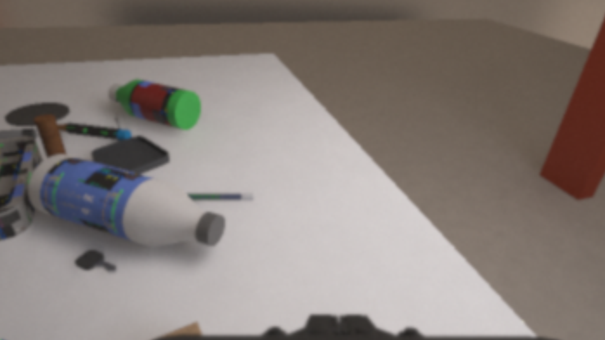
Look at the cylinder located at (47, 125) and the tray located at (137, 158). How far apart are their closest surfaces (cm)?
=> 2.6 centimeters
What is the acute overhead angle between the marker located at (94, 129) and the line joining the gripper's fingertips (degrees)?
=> 9°
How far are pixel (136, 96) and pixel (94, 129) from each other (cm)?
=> 7.6 centimeters
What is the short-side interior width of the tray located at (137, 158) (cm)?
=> 6.8 centimeters
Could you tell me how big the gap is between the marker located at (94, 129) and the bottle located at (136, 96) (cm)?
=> 3.9 centimeters
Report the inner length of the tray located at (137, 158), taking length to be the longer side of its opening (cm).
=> 7.7 centimeters
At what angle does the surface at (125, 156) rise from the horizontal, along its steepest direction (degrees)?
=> 0°
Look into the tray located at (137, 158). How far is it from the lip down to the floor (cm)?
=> 0.8 centimeters
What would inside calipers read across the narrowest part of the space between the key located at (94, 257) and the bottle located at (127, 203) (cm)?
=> 1.8 centimeters
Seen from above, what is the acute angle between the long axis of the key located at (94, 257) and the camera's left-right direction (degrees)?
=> 25°
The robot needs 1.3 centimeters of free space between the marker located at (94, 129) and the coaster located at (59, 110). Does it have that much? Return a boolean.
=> True
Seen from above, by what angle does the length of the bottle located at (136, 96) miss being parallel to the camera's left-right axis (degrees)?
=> 25°
